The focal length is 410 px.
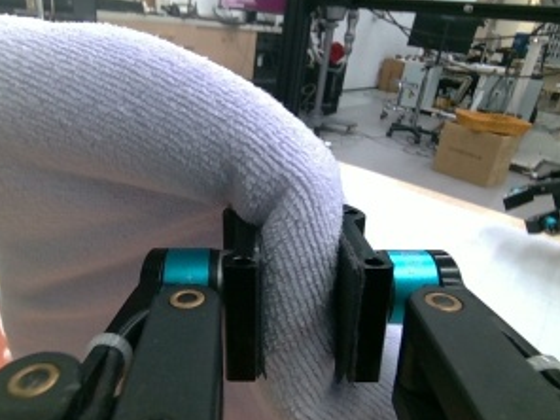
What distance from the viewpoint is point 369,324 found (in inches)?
3.07

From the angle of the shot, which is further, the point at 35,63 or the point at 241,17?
the point at 241,17

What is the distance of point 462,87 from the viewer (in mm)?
4600

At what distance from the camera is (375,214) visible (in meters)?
0.67

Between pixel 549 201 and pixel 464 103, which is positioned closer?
pixel 549 201

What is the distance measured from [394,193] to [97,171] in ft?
2.39

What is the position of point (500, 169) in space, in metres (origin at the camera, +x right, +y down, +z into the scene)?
(1.541, -0.284, 2.996)

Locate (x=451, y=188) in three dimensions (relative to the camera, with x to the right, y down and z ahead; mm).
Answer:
(1157, -147, 2881)

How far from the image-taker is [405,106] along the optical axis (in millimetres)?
4577

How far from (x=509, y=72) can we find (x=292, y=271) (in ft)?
14.18

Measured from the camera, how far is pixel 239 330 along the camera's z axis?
7.7 centimetres

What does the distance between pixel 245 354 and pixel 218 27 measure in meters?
3.55

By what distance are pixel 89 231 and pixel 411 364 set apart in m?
0.08

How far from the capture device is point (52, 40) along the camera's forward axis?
0.274 ft

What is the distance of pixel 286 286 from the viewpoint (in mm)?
82

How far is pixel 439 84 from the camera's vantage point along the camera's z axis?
4689mm

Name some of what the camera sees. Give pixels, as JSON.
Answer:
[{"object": "folded white towel", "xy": [133, 178]}]

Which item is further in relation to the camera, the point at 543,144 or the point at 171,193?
the point at 543,144
